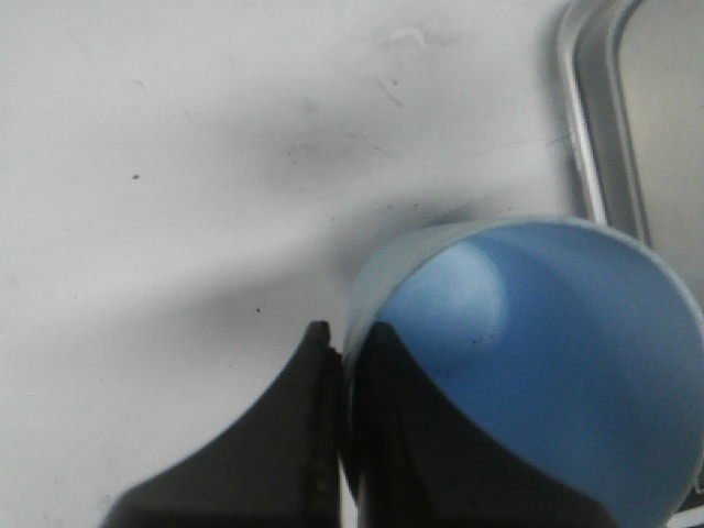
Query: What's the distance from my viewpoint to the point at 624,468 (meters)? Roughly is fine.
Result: 0.13 meters
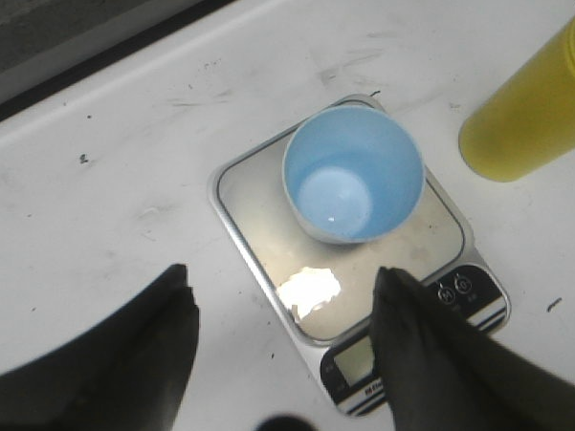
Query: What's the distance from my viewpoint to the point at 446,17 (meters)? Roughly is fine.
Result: 0.40 meters
